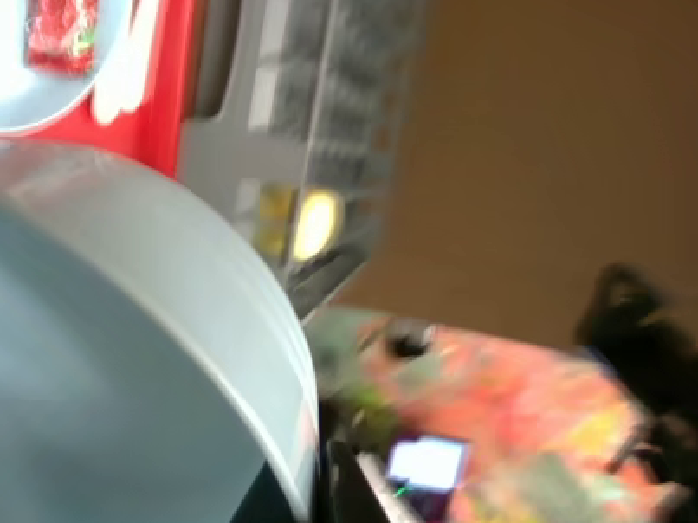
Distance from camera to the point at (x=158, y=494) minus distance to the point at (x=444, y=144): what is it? -83.8 centimetres
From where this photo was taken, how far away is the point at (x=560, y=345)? 100.1 centimetres
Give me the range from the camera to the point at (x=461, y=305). 101.9 centimetres
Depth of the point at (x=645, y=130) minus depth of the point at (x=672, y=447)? 55.4 centimetres
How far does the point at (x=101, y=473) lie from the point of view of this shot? 13.4 centimetres
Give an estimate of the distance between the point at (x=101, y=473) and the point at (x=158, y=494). 1.6 centimetres
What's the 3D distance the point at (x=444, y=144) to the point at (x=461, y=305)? 28.5 centimetres
